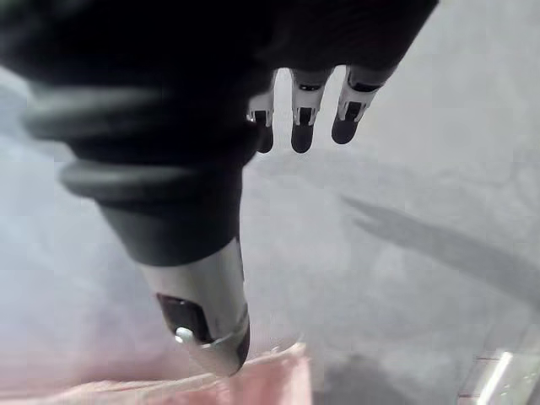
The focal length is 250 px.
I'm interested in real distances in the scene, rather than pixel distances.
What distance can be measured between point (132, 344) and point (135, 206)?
0.672 ft

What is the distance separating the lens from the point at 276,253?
216 mm

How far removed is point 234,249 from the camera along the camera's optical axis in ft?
0.205

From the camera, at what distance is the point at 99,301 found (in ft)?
0.621

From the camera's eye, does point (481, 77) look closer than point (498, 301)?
Yes

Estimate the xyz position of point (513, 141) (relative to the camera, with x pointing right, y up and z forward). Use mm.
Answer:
(257, 70, 257)

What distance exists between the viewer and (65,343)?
18.9 cm

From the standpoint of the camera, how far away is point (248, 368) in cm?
22.9

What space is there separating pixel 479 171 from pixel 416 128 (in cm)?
9.1

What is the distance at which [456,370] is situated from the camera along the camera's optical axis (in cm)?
30.3

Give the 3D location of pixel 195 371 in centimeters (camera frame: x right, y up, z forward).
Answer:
(-5.9, -14.0, 21.9)

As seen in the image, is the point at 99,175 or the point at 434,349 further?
the point at 434,349

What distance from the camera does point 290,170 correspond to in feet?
0.676

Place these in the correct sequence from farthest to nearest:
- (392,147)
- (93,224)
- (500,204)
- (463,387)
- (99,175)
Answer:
(463,387) → (500,204) → (392,147) → (93,224) → (99,175)

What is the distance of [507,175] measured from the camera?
10.38 inches

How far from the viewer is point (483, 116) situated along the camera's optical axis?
0.242 metres

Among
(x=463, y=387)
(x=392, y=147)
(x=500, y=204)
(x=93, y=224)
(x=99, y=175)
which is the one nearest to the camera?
(x=99, y=175)

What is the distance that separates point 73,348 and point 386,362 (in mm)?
295

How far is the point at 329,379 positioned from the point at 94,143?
298 millimetres

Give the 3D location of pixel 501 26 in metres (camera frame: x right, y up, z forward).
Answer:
(0.224, 0.172, 0.231)

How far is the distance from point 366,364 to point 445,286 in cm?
11.9

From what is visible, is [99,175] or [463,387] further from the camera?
[463,387]

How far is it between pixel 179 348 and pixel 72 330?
8.0cm
